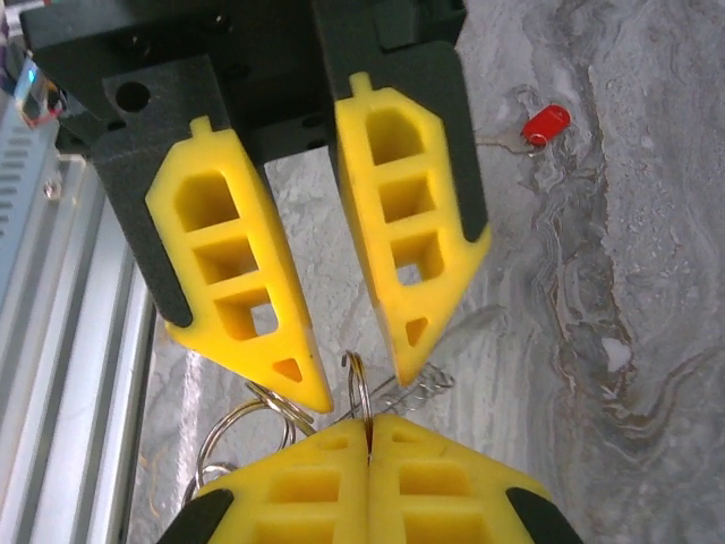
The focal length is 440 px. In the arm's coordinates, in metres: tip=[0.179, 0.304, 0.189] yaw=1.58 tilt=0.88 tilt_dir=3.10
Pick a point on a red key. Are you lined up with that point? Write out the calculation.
Red key: pixel (552, 119)
Going straight down, the gripper lands at: (349, 463)
Gap right in the picture ≈ 0.159 m
Gap up in the picture ≈ 0.247 m
Picture right, in the arm's axes = (cos(yaw), sin(yaw)) = (cos(1.58), sin(1.58)) = (-0.009, 1.000)
Picture up, in the arm's axes = (-sin(yaw), cos(yaw)) = (-1.000, -0.009)
Move = gap right × picture right + gap up × picture up = 0.159 × (-0.009, 1.000) + 0.247 × (-1.000, -0.009) = (-0.248, 0.157) m
New position = tip + move = (0.179, 0.304) + (-0.248, 0.157) = (-0.069, 0.461) m
Length of the move = √((-0.248)² + 0.157²) = 0.294 m
Lined up (within 0.02 m)? 0.294 ≥ 0.02, so no
